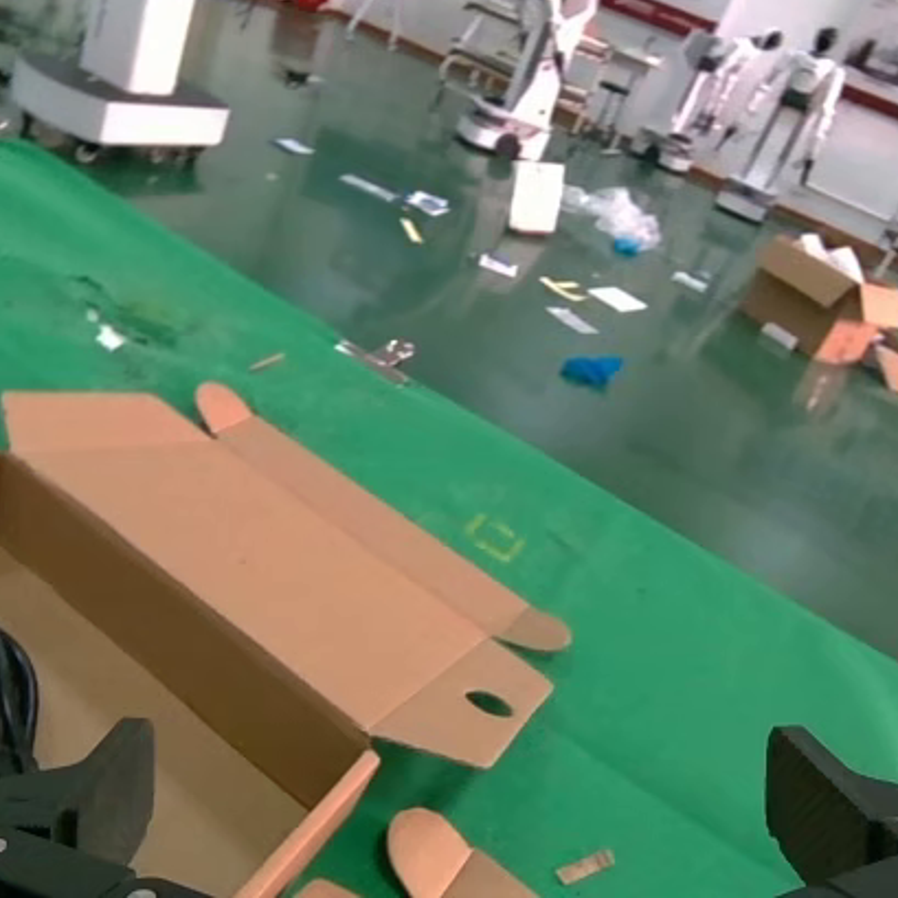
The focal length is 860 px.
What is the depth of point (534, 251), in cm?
405.0
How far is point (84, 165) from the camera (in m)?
3.097
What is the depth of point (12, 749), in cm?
32.9
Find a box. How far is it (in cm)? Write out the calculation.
Pixel: (835, 315)
Opposite edges: (756, 277), (878, 334)
Apparent span = sqrt((878 - 756)^2 + (334 - 277)^2) = 135 px
Physical span: about 60.1 cm
Distance from the camera = focal length * physical span / apparent span = 860 * 60.1 / 135 = 382.9 cm
